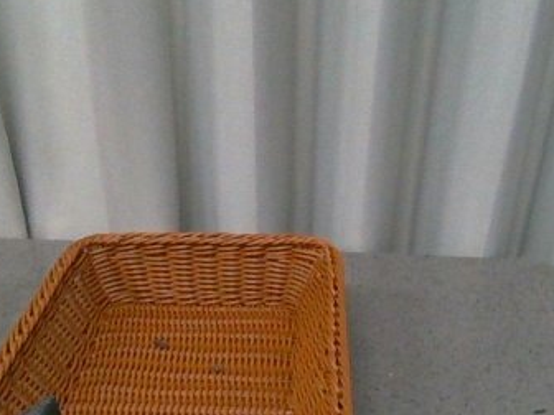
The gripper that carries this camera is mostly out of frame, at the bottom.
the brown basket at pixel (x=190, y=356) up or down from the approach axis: down
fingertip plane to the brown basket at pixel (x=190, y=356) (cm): 35.5
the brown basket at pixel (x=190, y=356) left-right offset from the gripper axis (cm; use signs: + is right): -7.2
